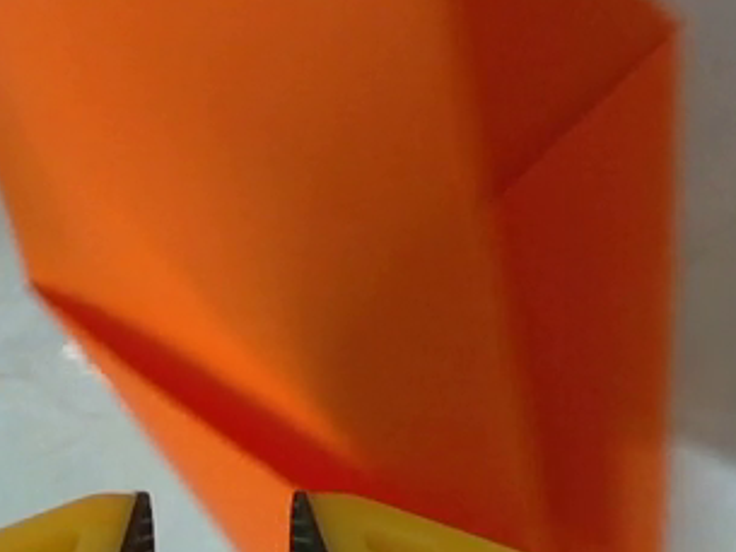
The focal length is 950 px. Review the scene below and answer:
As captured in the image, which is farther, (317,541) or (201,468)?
(201,468)

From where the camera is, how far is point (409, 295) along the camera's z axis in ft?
0.356

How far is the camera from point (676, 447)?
11.0 cm

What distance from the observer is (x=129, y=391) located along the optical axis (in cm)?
14.7

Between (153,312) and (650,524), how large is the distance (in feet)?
0.220

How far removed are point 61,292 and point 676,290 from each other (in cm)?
9.0

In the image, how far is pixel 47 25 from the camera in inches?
4.74

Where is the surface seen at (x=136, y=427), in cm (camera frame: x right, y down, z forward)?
(-3.8, 2.5, 15.4)

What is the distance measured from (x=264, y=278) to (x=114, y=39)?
36mm

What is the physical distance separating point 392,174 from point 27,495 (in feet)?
0.373

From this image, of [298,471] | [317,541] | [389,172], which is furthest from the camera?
[298,471]

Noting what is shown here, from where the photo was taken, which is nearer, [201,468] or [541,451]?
[541,451]

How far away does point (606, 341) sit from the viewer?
10.4cm

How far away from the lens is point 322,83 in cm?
10.3

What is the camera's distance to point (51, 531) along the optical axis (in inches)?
3.13

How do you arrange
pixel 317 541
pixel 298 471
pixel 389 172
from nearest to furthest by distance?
pixel 317 541 → pixel 389 172 → pixel 298 471

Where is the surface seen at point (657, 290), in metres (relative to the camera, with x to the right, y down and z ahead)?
(0.028, 0.001, 0.102)

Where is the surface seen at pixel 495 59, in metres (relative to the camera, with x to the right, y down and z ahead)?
(0.013, -0.022, 0.096)

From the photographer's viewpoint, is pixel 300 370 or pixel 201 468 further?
pixel 201 468

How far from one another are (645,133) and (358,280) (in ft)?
0.113

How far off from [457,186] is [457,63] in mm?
13

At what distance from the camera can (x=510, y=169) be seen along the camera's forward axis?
0.328 ft

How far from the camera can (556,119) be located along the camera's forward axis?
97 millimetres
